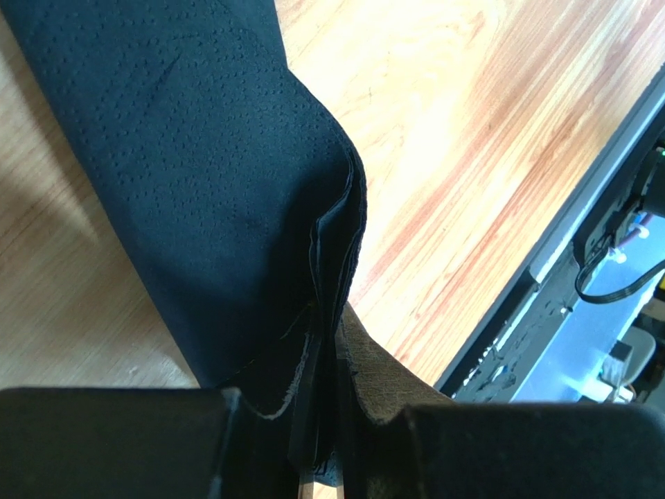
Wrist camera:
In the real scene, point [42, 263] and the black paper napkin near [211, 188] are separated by 4 centimeters, point to point.
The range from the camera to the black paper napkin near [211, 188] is 10 centimeters.
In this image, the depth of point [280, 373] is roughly 8 centimeters.
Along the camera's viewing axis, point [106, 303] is 10 centimeters out.
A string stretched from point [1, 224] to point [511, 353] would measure 33 centimeters.
